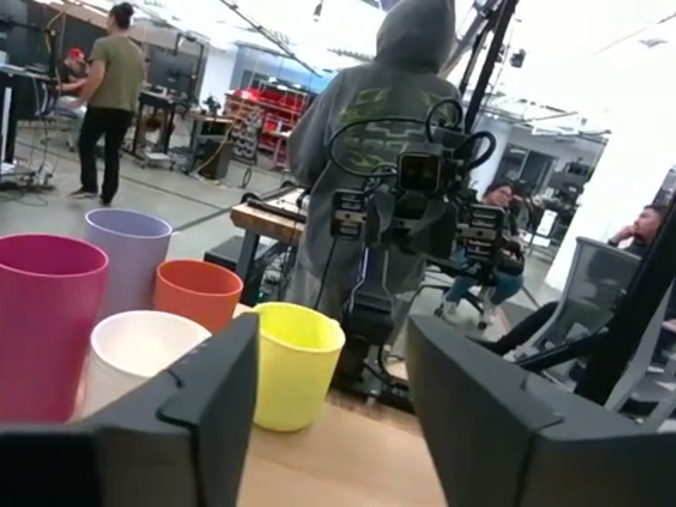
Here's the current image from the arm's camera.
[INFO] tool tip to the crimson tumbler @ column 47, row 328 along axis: 6.5 inches.
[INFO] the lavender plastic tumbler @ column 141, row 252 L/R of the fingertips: Left.
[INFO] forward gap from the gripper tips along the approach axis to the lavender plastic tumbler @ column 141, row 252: 10.9 inches.
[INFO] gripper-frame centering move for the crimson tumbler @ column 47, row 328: Left by 6.9 inches, down by 3.5 inches.
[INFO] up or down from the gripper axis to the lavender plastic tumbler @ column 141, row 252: Down.
